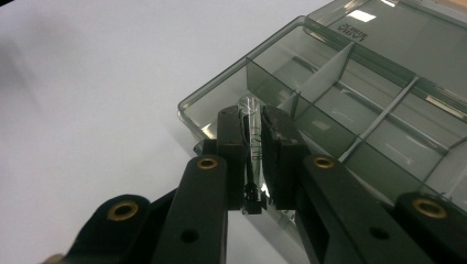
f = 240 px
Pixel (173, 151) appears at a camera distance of nineteen centimetres.
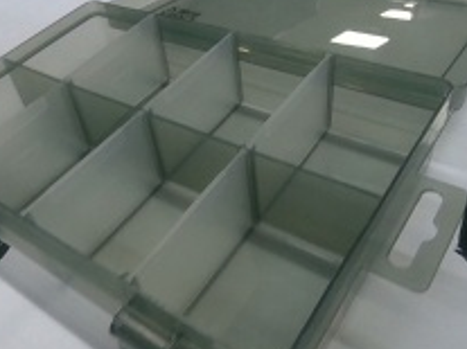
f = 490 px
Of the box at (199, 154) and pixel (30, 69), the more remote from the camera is pixel (30, 69).
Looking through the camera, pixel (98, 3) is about twenty-seven centimetres away.
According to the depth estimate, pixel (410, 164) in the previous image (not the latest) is seventeen centimetres from the camera.
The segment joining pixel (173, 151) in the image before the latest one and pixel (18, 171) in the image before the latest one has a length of thirteen centimetres.
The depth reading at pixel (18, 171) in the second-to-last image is nineteen centimetres.
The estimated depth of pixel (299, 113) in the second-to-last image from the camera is seventeen centimetres.
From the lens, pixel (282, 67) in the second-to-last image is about twenty-two centimetres away.
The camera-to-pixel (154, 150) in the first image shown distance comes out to nineteen centimetres.
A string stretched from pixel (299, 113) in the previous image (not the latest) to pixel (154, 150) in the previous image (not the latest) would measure twelve centimetres.
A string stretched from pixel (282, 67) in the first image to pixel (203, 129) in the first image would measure nine centimetres.
